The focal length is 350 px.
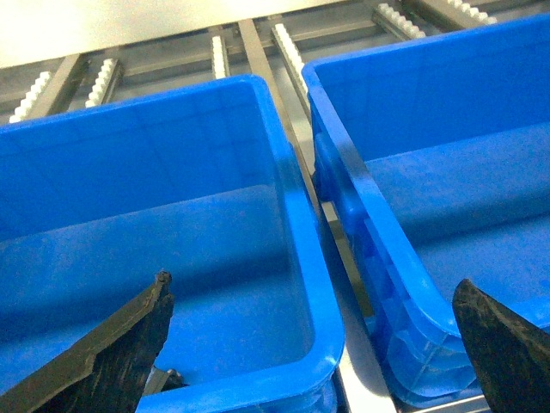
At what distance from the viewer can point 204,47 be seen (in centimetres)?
92.5

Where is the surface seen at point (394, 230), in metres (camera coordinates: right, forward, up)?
(0.070, 0.215, -0.010)

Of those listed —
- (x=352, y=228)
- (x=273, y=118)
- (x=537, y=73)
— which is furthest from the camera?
(x=537, y=73)

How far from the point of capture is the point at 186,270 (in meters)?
0.414

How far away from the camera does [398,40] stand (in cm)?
85.3

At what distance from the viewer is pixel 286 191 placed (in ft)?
0.833

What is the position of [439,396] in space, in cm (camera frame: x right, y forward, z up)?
(12.7, 27.8, -14.8)

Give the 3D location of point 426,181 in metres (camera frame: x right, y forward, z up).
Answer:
(0.194, 0.463, 0.044)

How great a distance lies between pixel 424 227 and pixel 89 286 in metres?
0.412

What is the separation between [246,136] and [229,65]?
494 mm

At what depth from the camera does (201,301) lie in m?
0.385

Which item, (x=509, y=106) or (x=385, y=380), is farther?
(x=509, y=106)

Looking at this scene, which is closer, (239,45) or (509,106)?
(509,106)

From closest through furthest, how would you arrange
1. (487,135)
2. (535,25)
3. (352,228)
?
(352,228)
(535,25)
(487,135)

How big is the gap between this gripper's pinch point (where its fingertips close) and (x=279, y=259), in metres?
0.308

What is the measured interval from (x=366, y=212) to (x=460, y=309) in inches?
6.06

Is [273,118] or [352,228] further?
[273,118]

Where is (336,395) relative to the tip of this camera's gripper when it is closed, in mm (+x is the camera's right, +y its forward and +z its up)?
(32, 158, -114)

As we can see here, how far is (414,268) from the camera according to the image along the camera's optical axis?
19.4 centimetres

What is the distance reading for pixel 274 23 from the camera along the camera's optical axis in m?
0.918

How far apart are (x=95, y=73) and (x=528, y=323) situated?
106.5 centimetres

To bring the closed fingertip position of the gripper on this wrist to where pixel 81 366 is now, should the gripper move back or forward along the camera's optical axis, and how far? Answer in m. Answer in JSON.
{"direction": "back", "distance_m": 0.035}

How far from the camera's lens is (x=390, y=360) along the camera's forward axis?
279 millimetres

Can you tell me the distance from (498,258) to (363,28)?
787 mm

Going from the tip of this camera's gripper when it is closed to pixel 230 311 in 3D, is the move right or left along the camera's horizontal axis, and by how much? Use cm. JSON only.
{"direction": "left", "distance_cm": 6.4}

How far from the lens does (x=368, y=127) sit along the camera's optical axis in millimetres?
449

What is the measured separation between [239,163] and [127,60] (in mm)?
681
